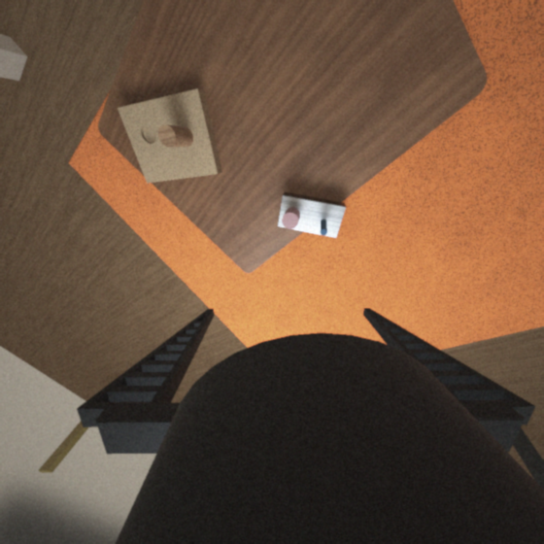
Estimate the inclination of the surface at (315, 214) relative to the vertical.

90°

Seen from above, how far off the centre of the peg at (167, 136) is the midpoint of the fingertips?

18.8 cm

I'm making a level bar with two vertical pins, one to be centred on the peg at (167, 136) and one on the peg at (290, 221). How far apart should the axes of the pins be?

17.1 cm

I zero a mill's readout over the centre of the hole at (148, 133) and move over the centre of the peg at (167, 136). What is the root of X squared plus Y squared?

5.3 cm

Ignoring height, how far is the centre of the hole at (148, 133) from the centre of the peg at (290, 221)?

21.8 cm

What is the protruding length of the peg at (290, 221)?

2.5 cm

